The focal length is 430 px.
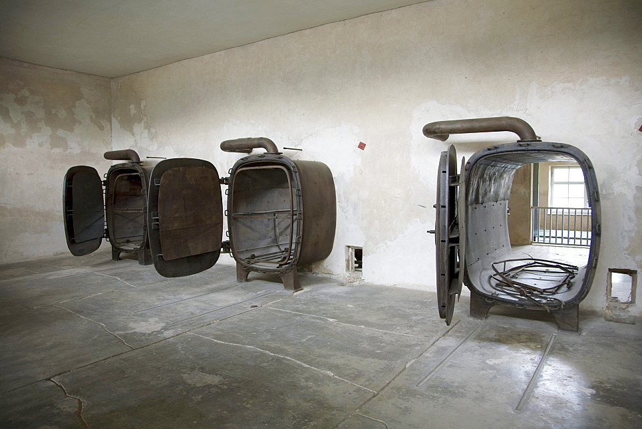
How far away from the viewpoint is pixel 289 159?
4500 mm

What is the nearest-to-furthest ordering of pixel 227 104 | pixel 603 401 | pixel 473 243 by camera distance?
pixel 603 401 < pixel 473 243 < pixel 227 104

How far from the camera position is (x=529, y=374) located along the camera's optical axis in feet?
8.48

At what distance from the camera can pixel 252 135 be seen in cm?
587

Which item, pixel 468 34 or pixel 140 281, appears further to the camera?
pixel 140 281

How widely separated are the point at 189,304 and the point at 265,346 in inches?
55.3

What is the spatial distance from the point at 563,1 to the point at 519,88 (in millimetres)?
771

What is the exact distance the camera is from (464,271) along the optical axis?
3.43 metres

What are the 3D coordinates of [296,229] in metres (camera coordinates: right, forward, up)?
(-0.27, 4.66, -0.16)

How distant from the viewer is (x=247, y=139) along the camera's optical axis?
17.3 feet

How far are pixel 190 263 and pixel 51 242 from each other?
12.8 feet

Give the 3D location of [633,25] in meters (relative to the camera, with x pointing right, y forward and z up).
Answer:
(2.53, 3.47, 1.53)

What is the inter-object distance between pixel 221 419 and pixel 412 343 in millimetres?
1490

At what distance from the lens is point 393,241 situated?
474 centimetres

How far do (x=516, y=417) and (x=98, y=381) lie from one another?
92.3 inches

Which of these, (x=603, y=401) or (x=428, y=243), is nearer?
(x=603, y=401)

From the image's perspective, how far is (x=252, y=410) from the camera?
2213 millimetres

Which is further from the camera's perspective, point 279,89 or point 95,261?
point 95,261

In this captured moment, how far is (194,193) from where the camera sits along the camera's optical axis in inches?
182

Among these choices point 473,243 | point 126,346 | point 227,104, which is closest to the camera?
point 126,346

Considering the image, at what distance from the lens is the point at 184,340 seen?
3.20 meters

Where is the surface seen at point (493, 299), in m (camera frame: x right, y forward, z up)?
(1.37, 3.42, -0.68)

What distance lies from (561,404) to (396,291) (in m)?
2.35
